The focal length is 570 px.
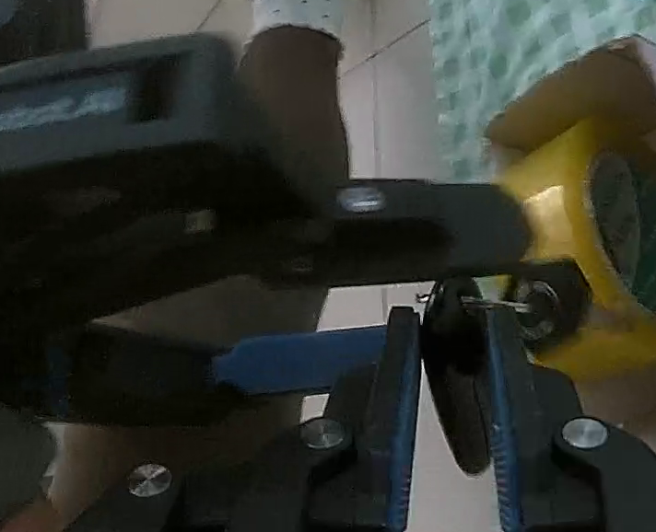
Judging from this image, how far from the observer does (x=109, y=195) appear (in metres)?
0.07

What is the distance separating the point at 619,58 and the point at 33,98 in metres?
0.20

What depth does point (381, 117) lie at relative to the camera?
0.48 metres

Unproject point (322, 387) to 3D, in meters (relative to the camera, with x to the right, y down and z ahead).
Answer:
(-0.003, 0.035, 0.160)

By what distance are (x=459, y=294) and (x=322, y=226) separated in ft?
0.15

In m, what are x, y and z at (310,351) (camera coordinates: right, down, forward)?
(-0.006, 0.025, 0.163)

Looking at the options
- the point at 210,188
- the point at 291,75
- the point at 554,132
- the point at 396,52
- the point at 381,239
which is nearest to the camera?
the point at 210,188

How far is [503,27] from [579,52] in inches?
2.63

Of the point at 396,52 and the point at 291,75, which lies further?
the point at 396,52

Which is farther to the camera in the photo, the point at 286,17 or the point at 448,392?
the point at 286,17

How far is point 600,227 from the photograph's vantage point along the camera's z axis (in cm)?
19.1

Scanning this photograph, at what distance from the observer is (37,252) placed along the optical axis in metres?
0.07

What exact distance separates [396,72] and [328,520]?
17.39 inches

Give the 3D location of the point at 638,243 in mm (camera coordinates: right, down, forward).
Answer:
(133, -7, 219)

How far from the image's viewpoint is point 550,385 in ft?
0.30

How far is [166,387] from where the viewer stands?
14.9cm

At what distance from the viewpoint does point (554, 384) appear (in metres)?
0.09

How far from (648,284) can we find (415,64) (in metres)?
0.30

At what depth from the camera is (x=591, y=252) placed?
0.599 ft

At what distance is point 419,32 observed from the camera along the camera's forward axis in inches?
17.24

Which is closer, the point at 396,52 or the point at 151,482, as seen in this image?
the point at 151,482

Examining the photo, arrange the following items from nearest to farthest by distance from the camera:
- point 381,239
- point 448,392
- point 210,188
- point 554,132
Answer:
point 210,188, point 381,239, point 448,392, point 554,132
